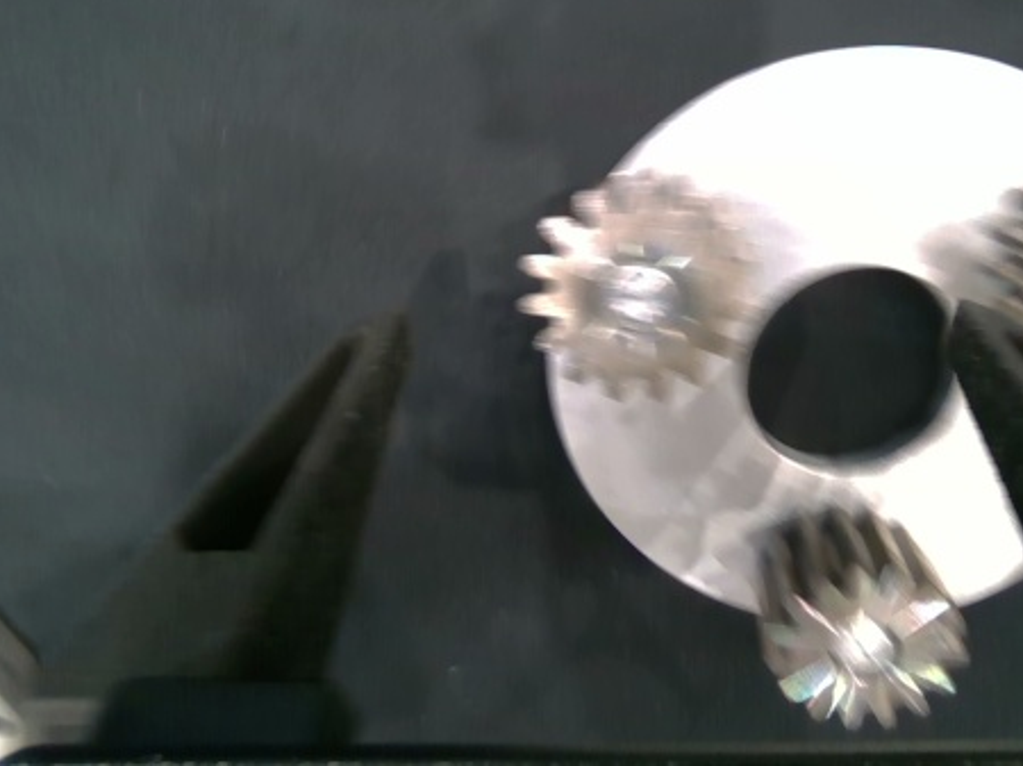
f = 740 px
### Would a person facing the camera need to reach to their right to get the silver disc?
no

### If an object sitting exactly at the photo's centre swapped places with the silver disc, which way would that object move, right or left?
right

